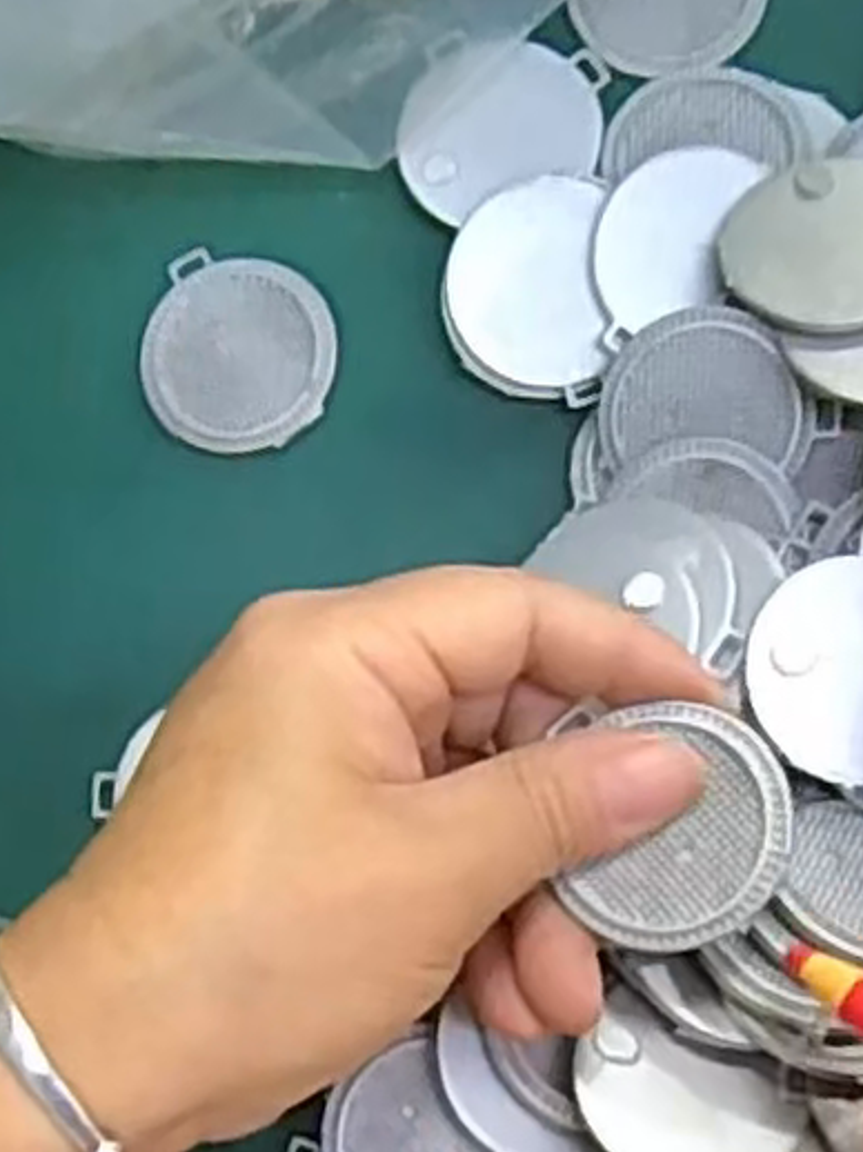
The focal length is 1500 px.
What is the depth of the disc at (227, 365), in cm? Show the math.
Opposite edges: (238, 257), (238, 456)
Physical span ≈ 4.2 cm
Span in pixels = 456 - 257 = 199 px
Depth = focal length * physical span / span in pixels = 1500 * 4.2 / 199 = 31.7 cm
